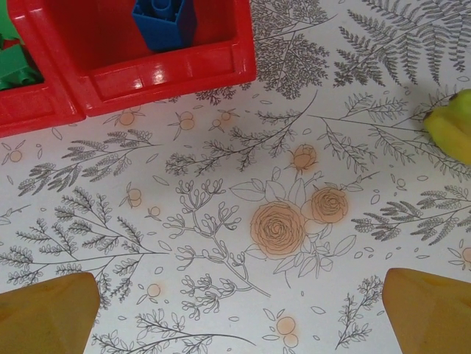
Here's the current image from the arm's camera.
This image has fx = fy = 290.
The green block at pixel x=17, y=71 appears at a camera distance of one hundred ninety-six millimetres.
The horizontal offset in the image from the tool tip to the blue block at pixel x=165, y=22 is forty-seven millimetres to the left.
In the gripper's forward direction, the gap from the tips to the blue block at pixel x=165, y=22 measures one hundred forty-four millimetres.
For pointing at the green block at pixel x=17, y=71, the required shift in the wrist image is up.
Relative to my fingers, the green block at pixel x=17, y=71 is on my left.
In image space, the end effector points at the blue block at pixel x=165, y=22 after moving up.
